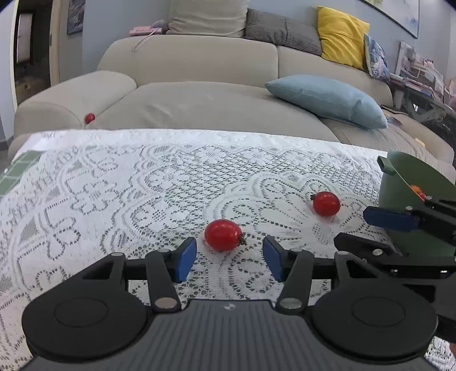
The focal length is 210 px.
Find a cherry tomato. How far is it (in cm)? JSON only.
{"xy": [223, 235], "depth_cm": 17.6}
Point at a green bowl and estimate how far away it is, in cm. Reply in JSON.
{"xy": [399, 183], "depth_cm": 17.8}
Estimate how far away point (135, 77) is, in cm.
91.9
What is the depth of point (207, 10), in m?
0.853
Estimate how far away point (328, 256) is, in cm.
18.9
